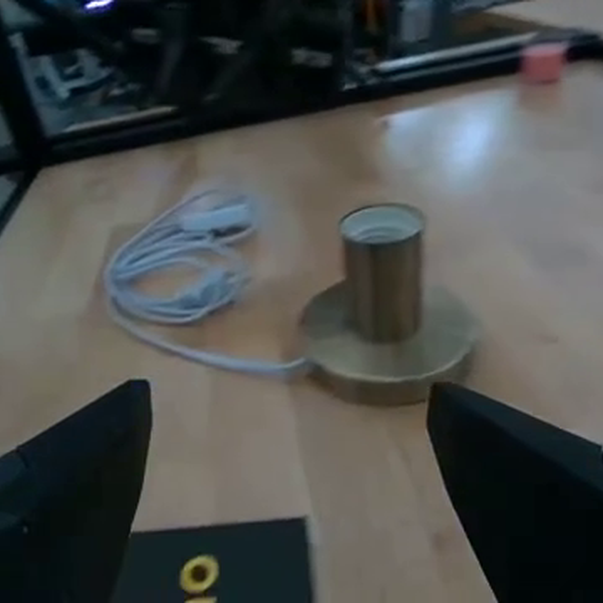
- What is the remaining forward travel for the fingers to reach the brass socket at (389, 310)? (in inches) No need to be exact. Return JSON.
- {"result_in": 6}
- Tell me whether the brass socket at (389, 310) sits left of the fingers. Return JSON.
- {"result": false}
